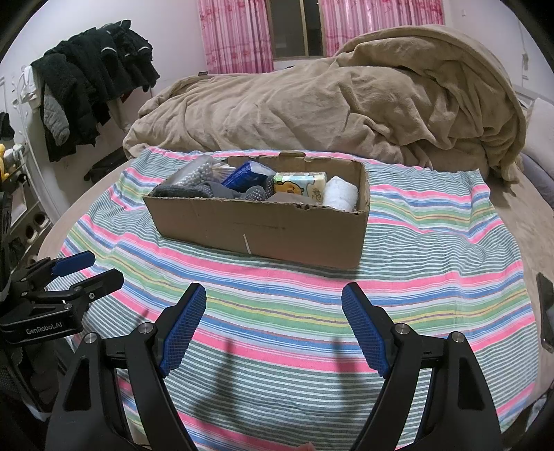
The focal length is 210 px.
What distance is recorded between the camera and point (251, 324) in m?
0.170

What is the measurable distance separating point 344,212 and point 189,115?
0.556m

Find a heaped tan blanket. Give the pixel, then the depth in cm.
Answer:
(346,101), 34.7 cm

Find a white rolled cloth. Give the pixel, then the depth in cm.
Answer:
(341, 193), 22.0 cm

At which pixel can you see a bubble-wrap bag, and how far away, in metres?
(194, 175), 0.248 metres

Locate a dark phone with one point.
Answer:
(546, 312)

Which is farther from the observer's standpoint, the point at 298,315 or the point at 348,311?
the point at 298,315

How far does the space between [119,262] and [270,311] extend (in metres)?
0.213

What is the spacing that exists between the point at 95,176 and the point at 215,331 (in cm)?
179.1

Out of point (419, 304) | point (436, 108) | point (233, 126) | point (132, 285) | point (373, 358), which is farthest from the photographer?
point (233, 126)

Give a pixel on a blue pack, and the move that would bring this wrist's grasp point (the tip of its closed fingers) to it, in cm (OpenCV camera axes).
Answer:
[248, 178], offset (-3.2, -9.5, 12.3)

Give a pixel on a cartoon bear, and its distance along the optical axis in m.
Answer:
(299, 183), 0.252 m

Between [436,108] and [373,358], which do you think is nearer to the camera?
[373,358]

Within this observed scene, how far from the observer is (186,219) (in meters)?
0.221

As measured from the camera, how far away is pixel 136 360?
5.0cm

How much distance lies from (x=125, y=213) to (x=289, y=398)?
39.5cm

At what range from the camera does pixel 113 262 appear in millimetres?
230

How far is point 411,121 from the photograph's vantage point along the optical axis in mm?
308

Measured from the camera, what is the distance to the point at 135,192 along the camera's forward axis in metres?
0.397

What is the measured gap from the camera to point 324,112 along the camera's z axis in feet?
1.177

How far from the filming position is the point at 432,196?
27.6 centimetres

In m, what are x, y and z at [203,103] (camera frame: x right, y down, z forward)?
(-0.205, -0.359, 0.522)

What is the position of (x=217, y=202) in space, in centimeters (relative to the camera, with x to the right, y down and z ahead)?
(-5.1, -2.2, 18.7)
